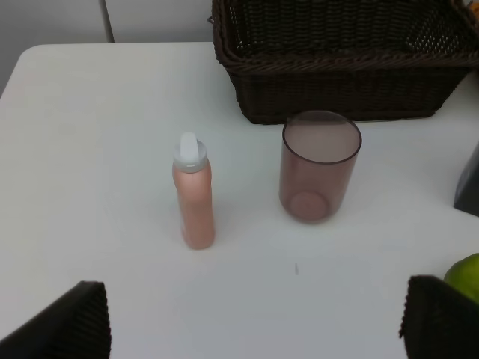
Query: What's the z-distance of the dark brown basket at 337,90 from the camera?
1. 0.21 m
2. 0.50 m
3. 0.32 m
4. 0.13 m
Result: 2
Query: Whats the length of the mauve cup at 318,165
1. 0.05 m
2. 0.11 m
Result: 2
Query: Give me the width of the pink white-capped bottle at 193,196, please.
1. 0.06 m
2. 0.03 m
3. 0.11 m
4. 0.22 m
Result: 2
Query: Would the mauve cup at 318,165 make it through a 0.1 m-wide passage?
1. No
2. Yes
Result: 2
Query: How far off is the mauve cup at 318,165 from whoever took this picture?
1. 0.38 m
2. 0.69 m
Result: 1
